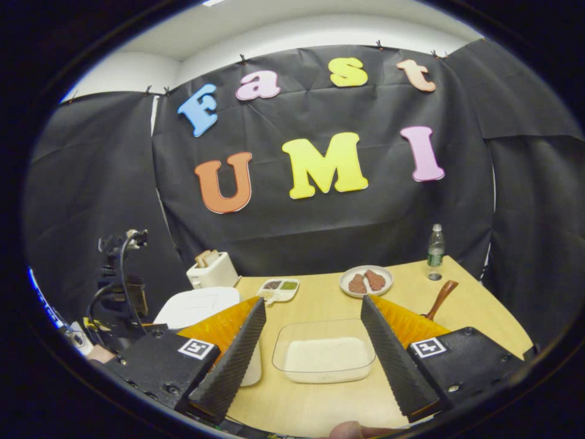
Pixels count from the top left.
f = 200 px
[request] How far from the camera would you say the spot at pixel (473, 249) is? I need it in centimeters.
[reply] Maybe 70 cm.
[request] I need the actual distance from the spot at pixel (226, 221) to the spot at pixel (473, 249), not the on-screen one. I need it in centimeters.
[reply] Straight line: 132 cm.
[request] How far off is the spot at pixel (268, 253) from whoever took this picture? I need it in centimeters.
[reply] The depth is 91 cm.
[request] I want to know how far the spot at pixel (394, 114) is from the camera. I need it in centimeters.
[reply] Somewhere near 71 cm.
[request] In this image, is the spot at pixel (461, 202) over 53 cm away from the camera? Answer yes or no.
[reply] yes
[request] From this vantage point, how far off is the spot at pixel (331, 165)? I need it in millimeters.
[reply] The camera is 825 mm from the spot at pixel (331, 165).
